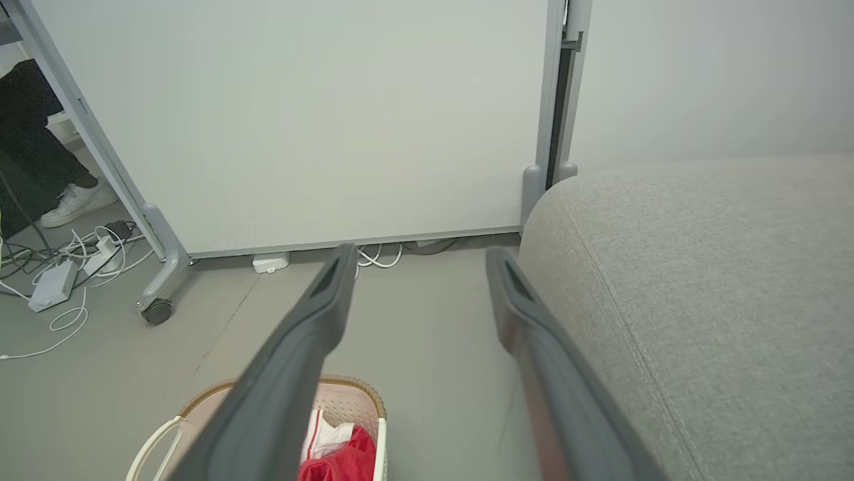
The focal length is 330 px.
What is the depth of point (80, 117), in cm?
67.8
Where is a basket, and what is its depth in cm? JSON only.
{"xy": [348, 399], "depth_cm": 46.8}
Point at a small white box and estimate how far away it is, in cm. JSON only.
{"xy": [268, 262], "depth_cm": 92.3}
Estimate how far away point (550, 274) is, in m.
0.388
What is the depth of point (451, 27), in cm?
59.1
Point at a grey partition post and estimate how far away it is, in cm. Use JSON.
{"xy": [147, 216], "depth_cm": 82.4}
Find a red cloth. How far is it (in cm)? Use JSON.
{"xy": [354, 465], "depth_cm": 39.2}
